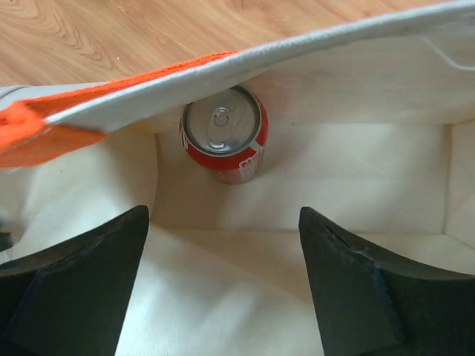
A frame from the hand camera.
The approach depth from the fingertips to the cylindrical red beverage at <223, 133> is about 0.06 metres.
